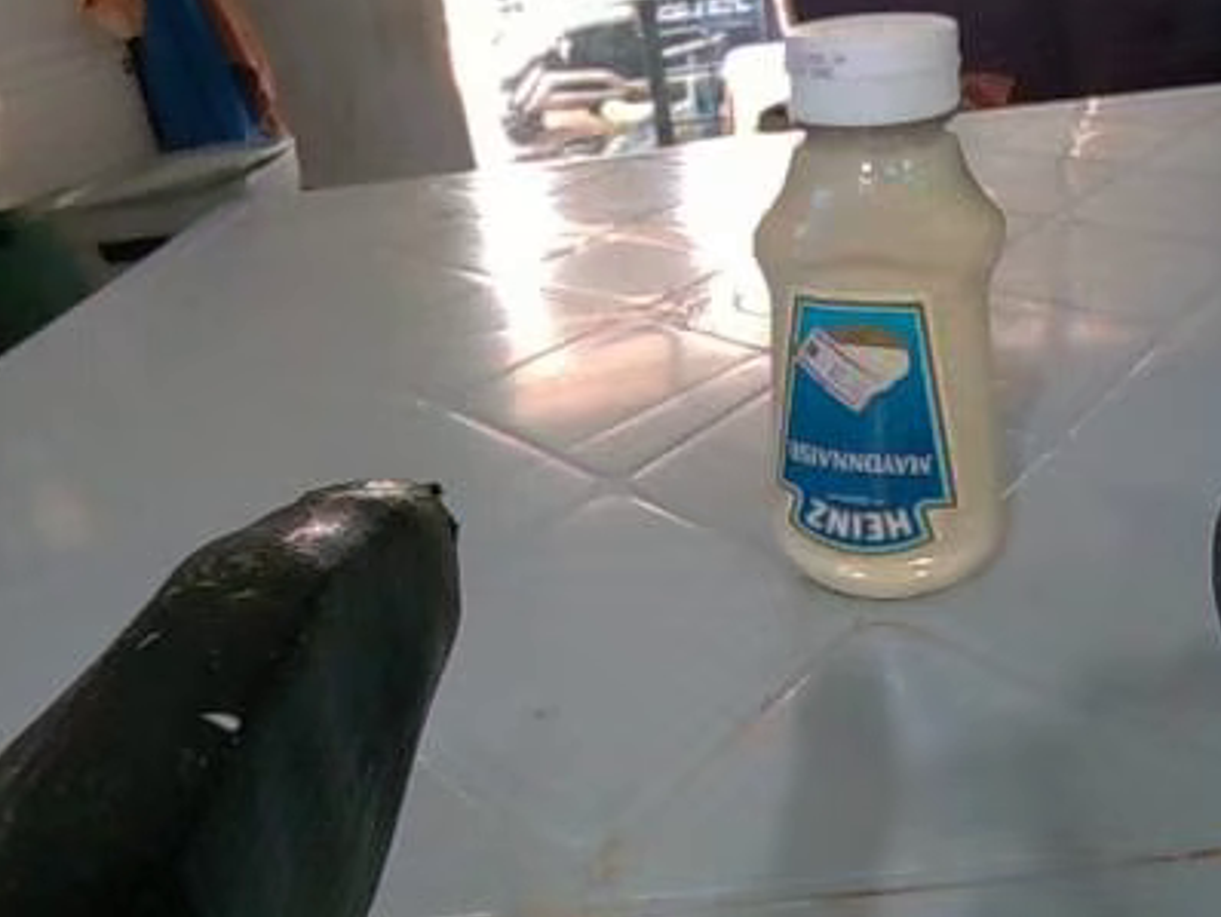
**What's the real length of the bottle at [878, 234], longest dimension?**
Probably 0.134 m.

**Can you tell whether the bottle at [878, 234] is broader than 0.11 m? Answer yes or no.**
No.

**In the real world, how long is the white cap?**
Probably 0.038 m.

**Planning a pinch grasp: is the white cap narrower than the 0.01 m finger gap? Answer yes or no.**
No.

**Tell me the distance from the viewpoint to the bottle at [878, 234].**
The bottle at [878, 234] sits about 0.280 m away.

